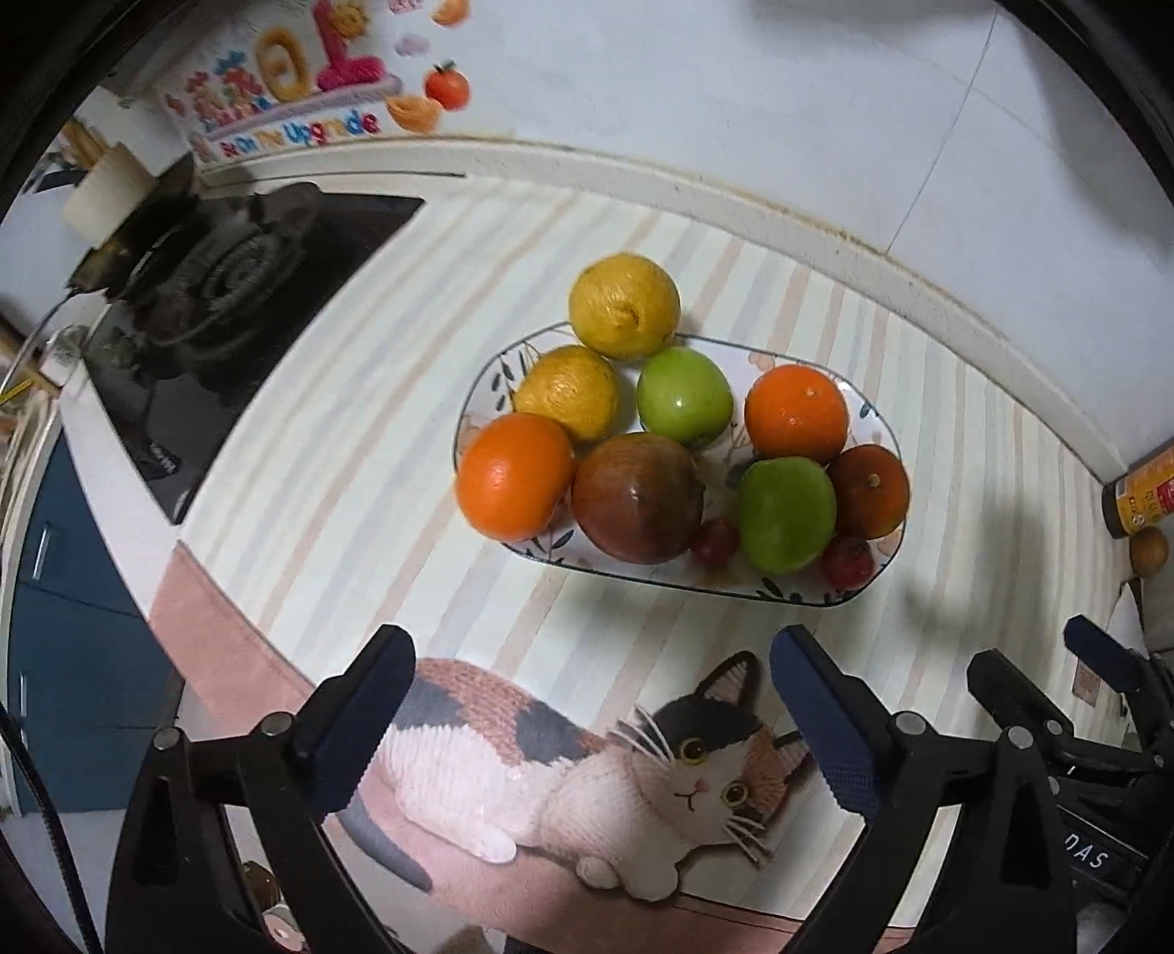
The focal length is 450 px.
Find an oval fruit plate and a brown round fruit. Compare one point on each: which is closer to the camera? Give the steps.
Oval fruit plate: at (723, 461), depth ≈ 26.7 cm
Brown round fruit: at (637, 492), depth ≈ 19.7 cm
Comparison: 19.7 < 26.7
Closer to the camera: brown round fruit
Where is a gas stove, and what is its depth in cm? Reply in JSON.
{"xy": [242, 256], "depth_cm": 35.2}
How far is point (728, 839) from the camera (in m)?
0.198
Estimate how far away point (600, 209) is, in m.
0.361
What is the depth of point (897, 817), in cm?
4.3
